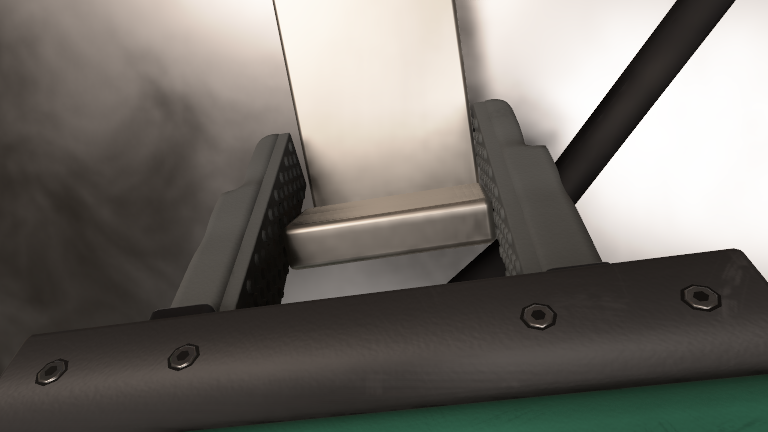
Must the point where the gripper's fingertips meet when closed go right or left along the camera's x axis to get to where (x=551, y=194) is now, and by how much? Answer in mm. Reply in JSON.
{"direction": "right", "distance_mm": 35}

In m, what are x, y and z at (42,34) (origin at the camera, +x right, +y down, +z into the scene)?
(-0.154, -0.082, 0.240)

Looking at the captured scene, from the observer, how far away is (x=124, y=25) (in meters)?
0.230

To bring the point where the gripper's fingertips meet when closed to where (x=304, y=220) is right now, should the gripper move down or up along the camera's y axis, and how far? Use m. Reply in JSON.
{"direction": "down", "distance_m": 0.023}

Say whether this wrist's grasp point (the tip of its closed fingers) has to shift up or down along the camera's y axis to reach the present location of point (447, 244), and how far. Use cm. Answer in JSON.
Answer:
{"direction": "down", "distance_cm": 2.9}

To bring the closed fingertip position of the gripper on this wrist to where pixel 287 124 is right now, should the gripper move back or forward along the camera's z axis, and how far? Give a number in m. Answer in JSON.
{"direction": "forward", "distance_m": 0.060}

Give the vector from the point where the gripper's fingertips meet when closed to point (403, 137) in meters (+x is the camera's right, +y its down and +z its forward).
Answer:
(0.006, -0.003, 0.001)

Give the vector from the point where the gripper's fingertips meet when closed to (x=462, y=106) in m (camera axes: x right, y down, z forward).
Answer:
(0.023, -0.012, -0.002)

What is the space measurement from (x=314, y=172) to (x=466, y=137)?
1.93 inches

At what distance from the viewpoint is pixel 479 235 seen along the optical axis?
0.131m

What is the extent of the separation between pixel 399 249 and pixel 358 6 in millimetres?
75

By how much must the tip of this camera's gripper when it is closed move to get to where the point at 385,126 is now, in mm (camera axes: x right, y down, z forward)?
(0, -6, 1)

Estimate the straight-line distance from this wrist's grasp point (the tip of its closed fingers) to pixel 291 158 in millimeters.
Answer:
29

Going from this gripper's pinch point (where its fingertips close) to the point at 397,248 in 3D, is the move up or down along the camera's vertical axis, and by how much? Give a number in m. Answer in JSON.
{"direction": "down", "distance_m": 0.030}

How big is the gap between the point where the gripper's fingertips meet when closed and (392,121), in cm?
0.8

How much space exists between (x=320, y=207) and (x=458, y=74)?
57 millimetres

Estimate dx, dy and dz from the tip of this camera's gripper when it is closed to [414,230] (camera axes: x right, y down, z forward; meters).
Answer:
(0.007, 0.025, -0.031)

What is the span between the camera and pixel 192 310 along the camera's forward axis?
98 mm

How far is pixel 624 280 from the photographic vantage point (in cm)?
7.4

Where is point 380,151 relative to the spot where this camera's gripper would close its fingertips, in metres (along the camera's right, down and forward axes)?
(-0.002, 0.001, 0.003)
